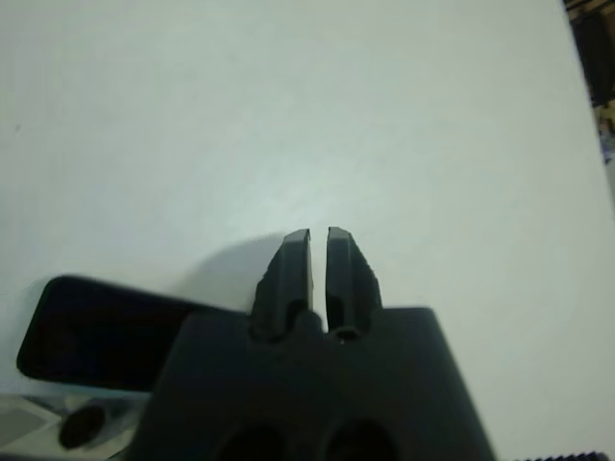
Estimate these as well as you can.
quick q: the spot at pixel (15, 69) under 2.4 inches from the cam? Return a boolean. False
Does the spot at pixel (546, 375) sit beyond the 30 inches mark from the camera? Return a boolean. False
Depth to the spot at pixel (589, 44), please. 61.4 inches
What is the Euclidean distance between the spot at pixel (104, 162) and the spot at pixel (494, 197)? 10.7 inches
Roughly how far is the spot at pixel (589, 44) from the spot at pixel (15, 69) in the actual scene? 98.0 inches
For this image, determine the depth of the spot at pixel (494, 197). 9.6 inches
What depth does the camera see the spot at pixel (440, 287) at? 8.0 inches
